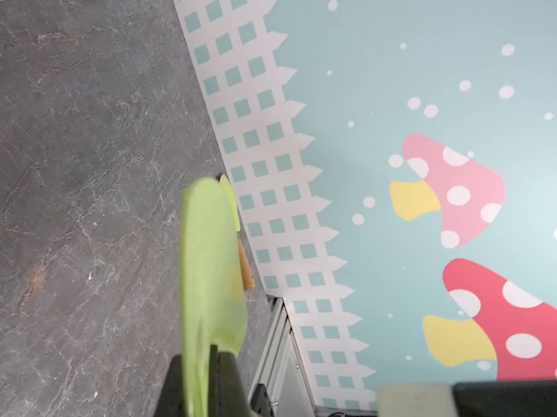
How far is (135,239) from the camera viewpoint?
37.1 cm

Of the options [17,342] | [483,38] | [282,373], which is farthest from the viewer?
[282,373]

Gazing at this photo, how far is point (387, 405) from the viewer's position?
11.3 cm

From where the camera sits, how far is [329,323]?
79.7 cm

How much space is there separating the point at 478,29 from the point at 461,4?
4.3 centimetres

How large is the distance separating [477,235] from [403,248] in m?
0.111

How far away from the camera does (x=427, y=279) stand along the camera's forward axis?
0.721 m

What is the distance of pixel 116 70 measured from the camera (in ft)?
1.256

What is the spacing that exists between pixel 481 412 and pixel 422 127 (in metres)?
0.586

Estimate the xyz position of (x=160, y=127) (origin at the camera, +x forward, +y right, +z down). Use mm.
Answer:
(455, -164, -106)

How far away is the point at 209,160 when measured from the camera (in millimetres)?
584

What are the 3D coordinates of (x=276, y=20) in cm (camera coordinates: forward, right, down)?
(61.8, -0.5, -31.6)

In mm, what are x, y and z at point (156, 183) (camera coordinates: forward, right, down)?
(426, -158, -30)

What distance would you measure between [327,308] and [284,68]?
0.467 m

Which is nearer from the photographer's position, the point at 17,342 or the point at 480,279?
the point at 17,342

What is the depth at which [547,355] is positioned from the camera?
724mm

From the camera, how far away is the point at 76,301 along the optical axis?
282 millimetres

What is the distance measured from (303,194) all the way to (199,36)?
358 millimetres

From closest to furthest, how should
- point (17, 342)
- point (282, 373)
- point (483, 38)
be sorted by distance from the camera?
point (17, 342) < point (483, 38) < point (282, 373)

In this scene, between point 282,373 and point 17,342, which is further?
point 282,373

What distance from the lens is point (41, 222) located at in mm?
258

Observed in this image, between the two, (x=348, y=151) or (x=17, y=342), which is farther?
(x=348, y=151)

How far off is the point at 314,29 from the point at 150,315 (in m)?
0.510
